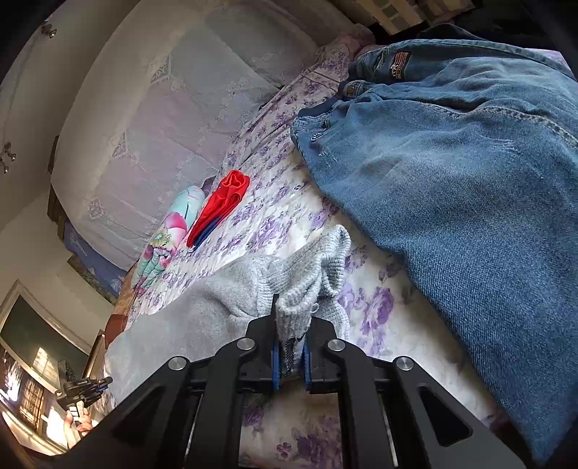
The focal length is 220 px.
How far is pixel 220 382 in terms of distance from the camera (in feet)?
0.186

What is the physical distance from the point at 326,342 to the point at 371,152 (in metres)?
0.151

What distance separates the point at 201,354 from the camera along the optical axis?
6.32 inches

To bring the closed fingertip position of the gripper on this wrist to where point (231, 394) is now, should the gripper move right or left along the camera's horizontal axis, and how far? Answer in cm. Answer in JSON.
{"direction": "left", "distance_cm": 1.8}

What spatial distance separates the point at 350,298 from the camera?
0.111m

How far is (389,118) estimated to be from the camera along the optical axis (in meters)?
0.165

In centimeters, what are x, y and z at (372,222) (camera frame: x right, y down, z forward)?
(4.4, -1.3, 11.4)

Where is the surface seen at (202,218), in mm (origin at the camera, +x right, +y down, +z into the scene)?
(-218, -69, 520)

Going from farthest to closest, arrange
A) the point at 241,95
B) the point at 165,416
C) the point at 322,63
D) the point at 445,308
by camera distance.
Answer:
the point at 241,95
the point at 322,63
the point at 445,308
the point at 165,416

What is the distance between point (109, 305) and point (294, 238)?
2.161 metres

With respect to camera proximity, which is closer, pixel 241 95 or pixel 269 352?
pixel 269 352

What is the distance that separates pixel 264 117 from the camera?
70.7cm

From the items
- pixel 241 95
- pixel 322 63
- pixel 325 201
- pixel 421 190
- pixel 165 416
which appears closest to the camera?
pixel 165 416

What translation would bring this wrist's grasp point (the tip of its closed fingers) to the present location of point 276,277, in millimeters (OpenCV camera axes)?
(-11, -15, 23)

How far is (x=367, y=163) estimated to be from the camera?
0.152 metres

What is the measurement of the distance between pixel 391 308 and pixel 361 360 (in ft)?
0.106

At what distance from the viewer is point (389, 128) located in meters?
0.161

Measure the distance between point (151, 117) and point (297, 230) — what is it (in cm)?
102.7

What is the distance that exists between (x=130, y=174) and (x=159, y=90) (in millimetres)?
463

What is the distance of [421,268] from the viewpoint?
79 millimetres

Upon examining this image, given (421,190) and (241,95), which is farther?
(241,95)

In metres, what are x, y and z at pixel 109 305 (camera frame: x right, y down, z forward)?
(-1.655, 0.544, 1.472)

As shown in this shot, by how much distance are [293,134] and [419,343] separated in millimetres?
378

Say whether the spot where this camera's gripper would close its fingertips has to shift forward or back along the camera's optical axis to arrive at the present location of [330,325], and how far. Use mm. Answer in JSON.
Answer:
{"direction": "back", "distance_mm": 36}

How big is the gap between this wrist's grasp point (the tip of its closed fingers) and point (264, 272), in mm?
39

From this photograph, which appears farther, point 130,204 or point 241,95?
point 130,204

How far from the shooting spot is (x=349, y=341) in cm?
9.5
